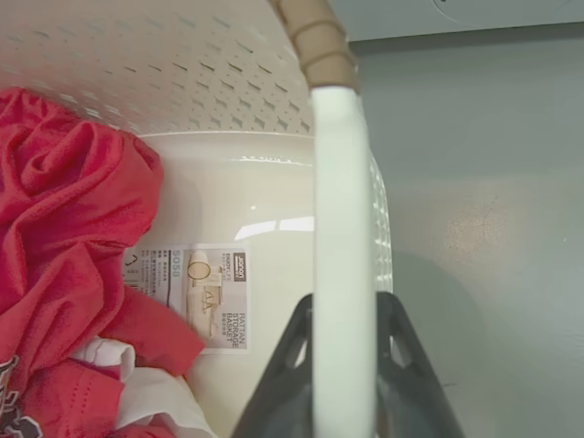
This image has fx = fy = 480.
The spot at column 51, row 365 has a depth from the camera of 18 centimeters.
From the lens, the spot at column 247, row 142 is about 23 centimeters away.
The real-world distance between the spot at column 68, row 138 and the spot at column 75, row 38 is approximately 4 centimeters.
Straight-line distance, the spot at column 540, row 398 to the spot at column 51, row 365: 25 centimeters.
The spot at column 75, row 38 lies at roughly 19 centimeters from the camera.
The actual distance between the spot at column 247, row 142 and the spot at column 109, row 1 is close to 8 centimeters.
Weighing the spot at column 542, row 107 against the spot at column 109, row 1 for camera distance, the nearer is the spot at column 109, row 1.
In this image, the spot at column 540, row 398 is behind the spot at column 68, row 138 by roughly 5 centimeters.
